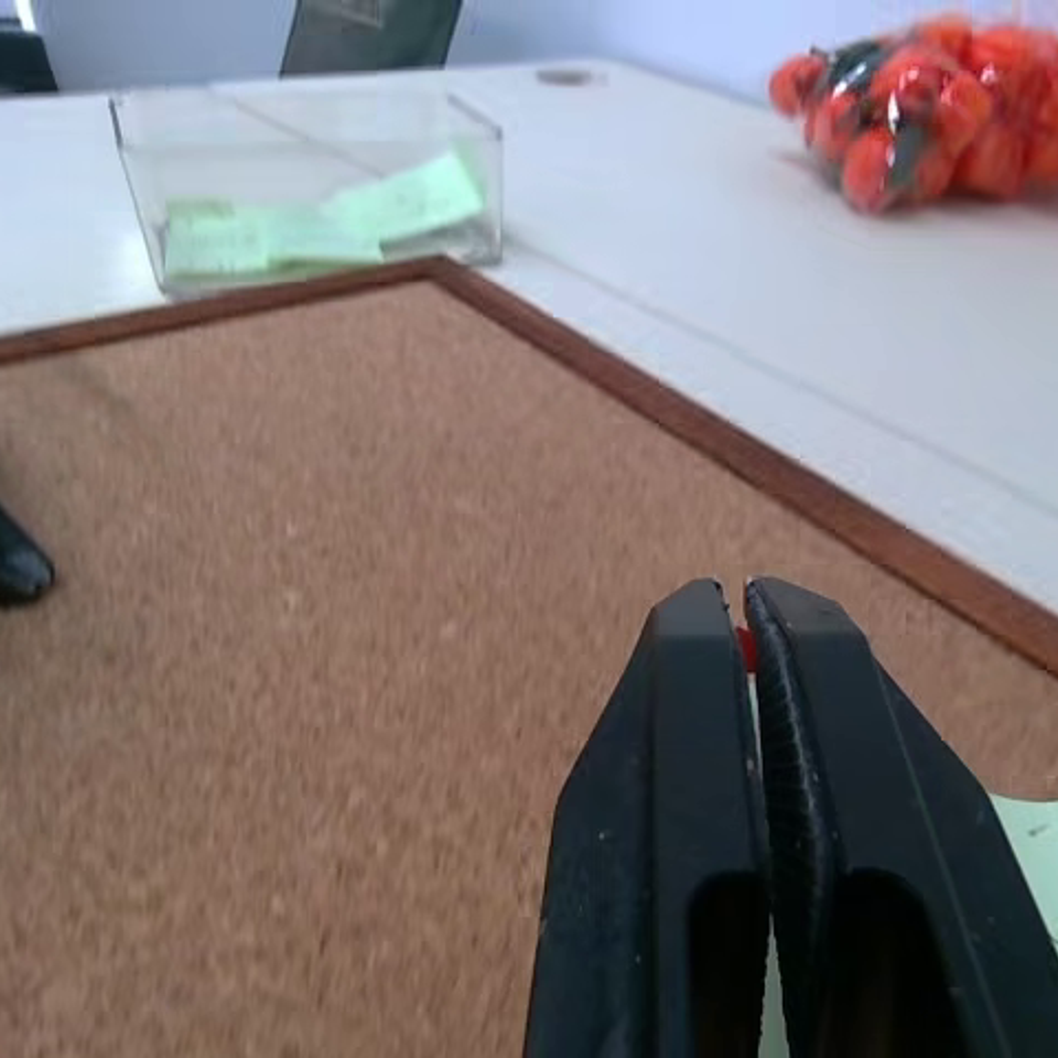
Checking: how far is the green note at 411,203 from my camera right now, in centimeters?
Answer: Somewhere near 37.5 centimeters.
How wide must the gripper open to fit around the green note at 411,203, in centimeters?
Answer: About 2.7 centimeters, judging by the image.
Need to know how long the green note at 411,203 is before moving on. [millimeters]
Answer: It's 60 millimeters long.
